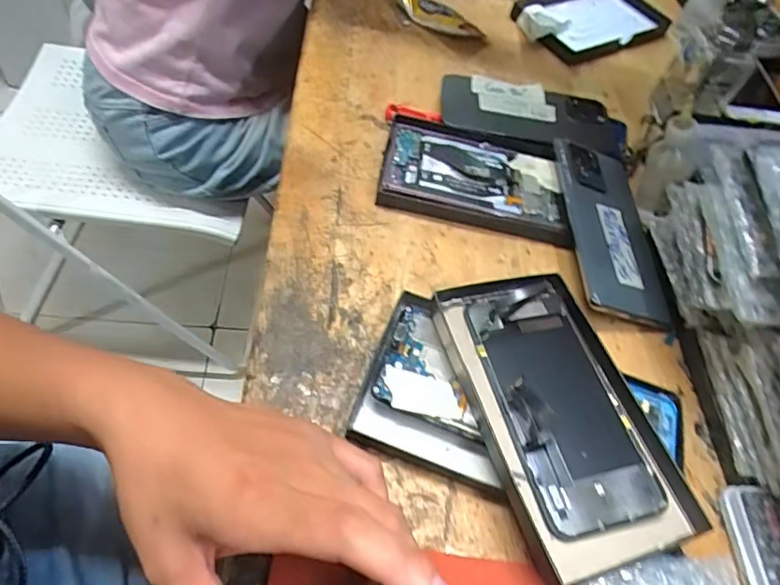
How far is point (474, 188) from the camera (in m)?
0.414
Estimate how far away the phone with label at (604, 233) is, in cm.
40.8
